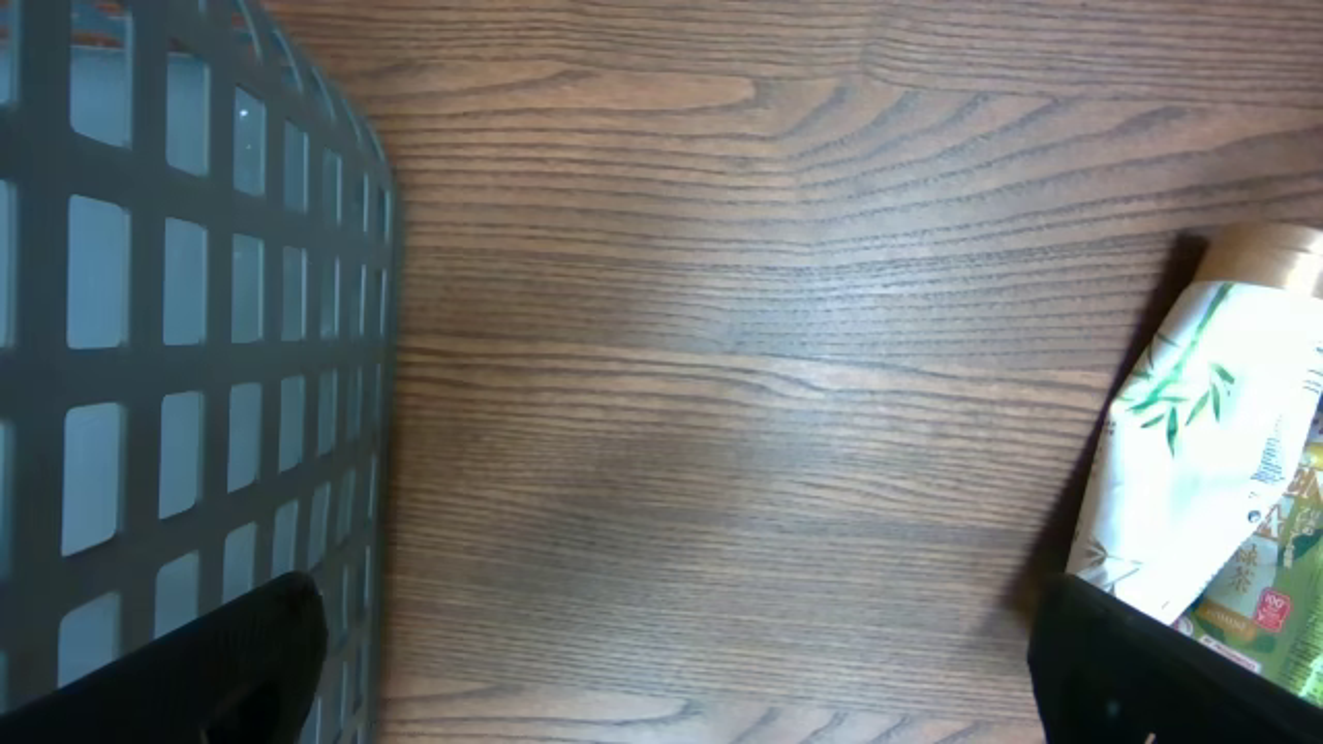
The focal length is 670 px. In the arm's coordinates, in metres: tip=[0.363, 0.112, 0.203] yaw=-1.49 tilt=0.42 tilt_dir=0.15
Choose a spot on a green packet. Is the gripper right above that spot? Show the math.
Green packet: at (1255, 612)
Going straight down, the gripper lands at: (676, 433)
Offset right in the image ~ 0.236 m
Offset up in the image ~ -0.065 m
Image right, in the arm's axes = (cos(yaw), sin(yaw)) = (cos(-1.49), sin(-1.49)) = (0.081, -0.997)
Image up, in the arm's axes = (-sin(yaw), cos(yaw)) = (0.997, 0.081)
Move = offset right * image right + offset up * image up = 0.236 * (0.081, -0.997) + (-0.065) * (0.997, 0.081) = (-0.046, -0.241) m
Goal = tip + move = (0.363, 0.112) + (-0.046, -0.241) = (0.317, -0.129) m
Length of the move = sqrt((-0.046)**2 + (-0.241)**2) = 0.245 m
Lined up (within 0.02 m)? 0.245 >= 0.02, so no
